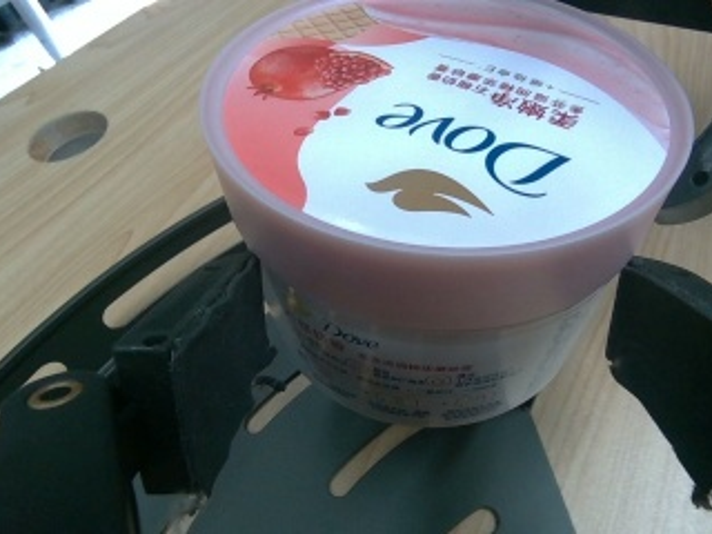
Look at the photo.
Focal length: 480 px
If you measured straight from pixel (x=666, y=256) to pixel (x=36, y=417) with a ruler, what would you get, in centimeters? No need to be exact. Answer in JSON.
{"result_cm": 23}
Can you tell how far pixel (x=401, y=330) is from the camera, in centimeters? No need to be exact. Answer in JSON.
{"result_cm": 8}
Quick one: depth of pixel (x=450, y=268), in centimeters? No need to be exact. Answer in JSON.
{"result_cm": 7}
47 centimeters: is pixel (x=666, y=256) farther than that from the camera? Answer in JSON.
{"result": false}
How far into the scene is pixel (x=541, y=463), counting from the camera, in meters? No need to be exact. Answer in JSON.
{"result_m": 0.16}
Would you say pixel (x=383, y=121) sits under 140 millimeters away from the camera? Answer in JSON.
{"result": true}
